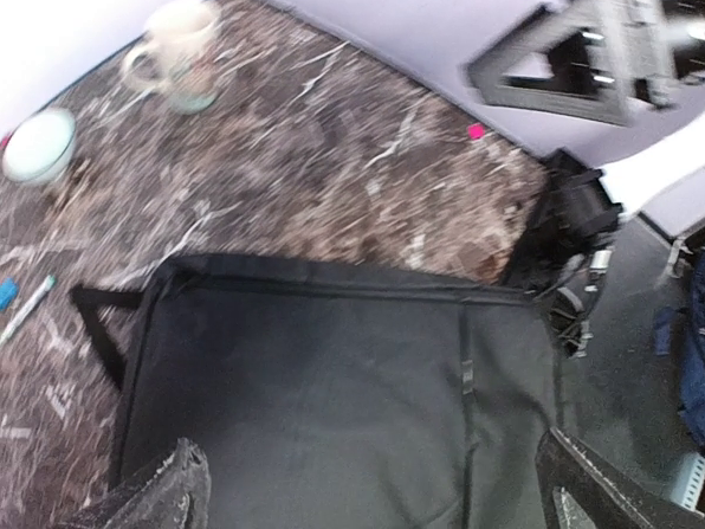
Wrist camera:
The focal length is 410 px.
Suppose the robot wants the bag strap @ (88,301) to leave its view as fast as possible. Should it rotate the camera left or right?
right
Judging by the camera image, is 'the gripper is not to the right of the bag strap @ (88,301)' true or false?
false
